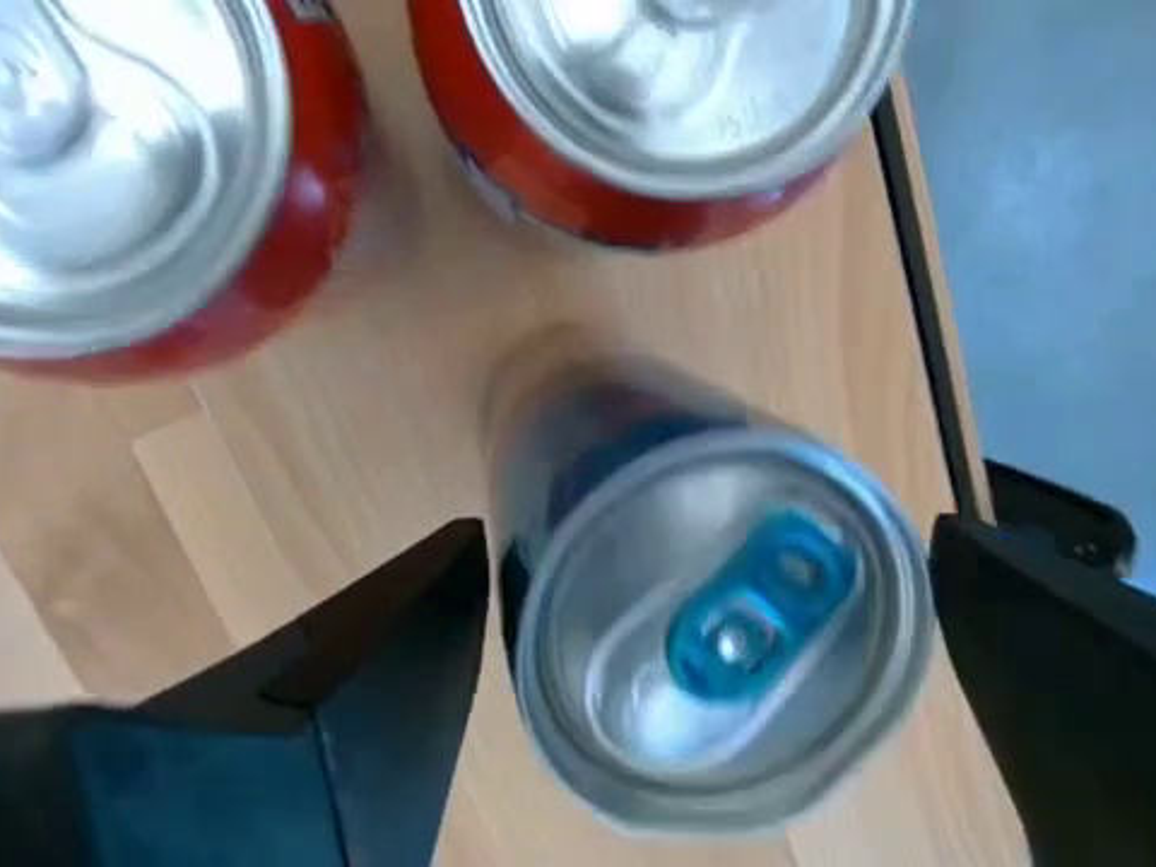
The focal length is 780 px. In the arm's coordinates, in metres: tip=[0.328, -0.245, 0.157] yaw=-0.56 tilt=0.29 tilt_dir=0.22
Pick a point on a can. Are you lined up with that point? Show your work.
Can: at (649, 119)
Going straight down, the gripper lands at: (566, 416)
Error right in the picture ≈ -0.010 m (as if seen from straight overhead; perspective puts the point's pixel right of the landing spot)
Error up in the picture ≈ 0.056 m
Picture right, in the arm's axes = (cos(yaw), sin(yaw)) = (cos(-0.56), sin(-0.56)) = (0.847, -0.531)
Picture up, in the arm's axes = (-sin(yaw), cos(yaw)) = (0.531, 0.847)
Move = error right * picture right + error up * picture up = -0.010 * (0.847, -0.531) + 0.056 * (0.531, 0.847) = (0.021, 0.053) m
Target = tip + move = (0.328, -0.245) + (0.021, 0.053) = (0.349, -0.192) m
Length of the move = sqrt(0.021^2 + 0.053^2) = 0.057 m
Lined up (within 0.02 m)? 0.057 >= 0.02, so no
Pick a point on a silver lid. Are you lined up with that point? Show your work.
Silver lid: at (697, 97)
Going straight down, the gripper lands at: (566, 416)
Error right in the picture ≈ -0.005 m (as if seen from straight overhead; perspective puts the point's pixel right of the landing spot)
Error up in the picture ≈ 0.058 m
Picture right, in the arm's axes = (cos(yaw), sin(yaw)) = (cos(-0.56), sin(-0.56)) = (0.847, -0.531)
Picture up, in the arm's axes = (-sin(yaw), cos(yaw)) = (0.531, 0.847)
Move = error right * picture right + error up * picture up = -0.005 * (0.847, -0.531) + 0.058 * (0.531, 0.847) = (0.027, 0.052) m
Target = tip + move = (0.328, -0.245) + (0.027, 0.052) = (0.355, -0.193) m
Length of the move = sqrt(0.027^2 + 0.052^2) = 0.059 m
Lined up (within 0.02 m)? 0.059 >= 0.02, so no
